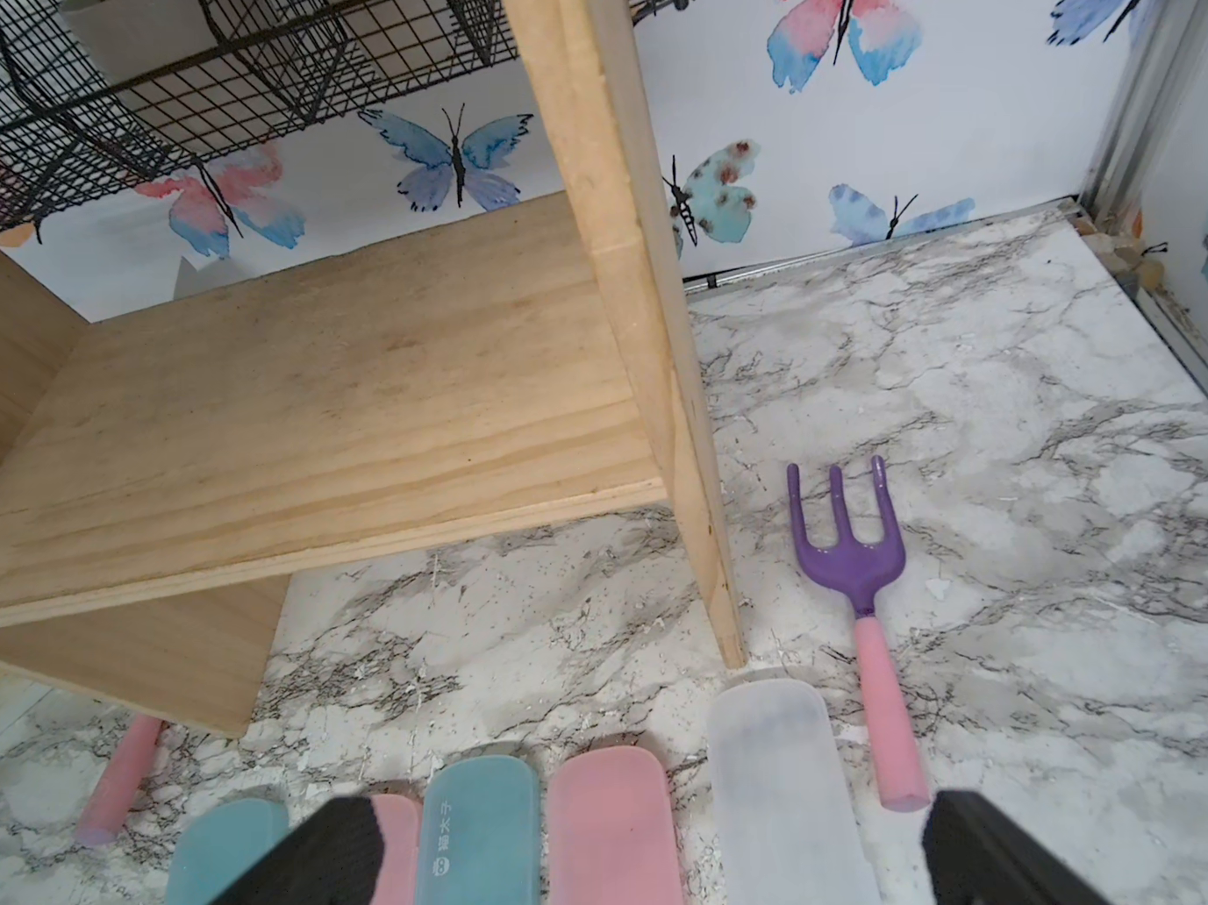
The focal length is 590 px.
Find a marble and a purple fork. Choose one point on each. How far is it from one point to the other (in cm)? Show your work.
Marble: at (1160, 682), depth ≈ 33.4 cm
Purple fork: at (850, 569), depth ≈ 40.2 cm
Gap across the image ≈ 16.0 cm
Depth gap = 40.2 − 33.4 = 6.8 cm
Straight-line distance = √(gap across the image² + depth gap²) = √(16.0² + 6.8²) = 17.4 cm
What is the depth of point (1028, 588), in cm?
37.6
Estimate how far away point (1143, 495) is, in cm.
38.9
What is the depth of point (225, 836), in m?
0.407
